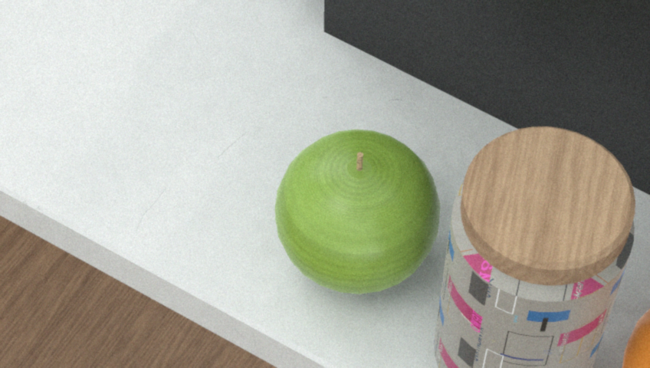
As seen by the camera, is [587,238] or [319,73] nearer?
[587,238]

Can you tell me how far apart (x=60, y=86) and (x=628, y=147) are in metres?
0.275

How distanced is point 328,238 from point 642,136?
157 millimetres

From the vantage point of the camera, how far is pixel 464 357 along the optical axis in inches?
24.42

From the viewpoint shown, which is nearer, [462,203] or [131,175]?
[462,203]

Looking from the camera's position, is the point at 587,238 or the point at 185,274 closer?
the point at 587,238

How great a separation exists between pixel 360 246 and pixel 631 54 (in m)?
0.143

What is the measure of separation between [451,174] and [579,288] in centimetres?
17.0

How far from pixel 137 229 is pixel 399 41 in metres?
0.156

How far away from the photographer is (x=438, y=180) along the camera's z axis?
719mm

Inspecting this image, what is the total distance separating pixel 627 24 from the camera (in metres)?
0.639

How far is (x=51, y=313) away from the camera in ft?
5.576

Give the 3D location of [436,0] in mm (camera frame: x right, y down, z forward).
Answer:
(51, -84, 699)

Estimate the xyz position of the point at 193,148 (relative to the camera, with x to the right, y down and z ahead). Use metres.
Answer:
(-0.063, -0.017, 0.728)

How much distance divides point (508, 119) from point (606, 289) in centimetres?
18.1

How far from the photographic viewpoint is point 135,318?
169.7 cm

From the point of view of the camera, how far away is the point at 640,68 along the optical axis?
0.654 metres

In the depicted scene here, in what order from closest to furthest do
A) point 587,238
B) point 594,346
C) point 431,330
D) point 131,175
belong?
point 587,238 → point 594,346 → point 431,330 → point 131,175

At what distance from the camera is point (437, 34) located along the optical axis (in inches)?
28.26

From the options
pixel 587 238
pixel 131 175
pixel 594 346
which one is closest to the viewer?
pixel 587 238

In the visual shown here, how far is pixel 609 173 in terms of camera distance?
568 mm

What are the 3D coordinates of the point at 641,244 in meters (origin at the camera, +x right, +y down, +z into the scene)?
(0.145, 0.028, 0.700)

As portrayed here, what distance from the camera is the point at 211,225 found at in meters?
0.704
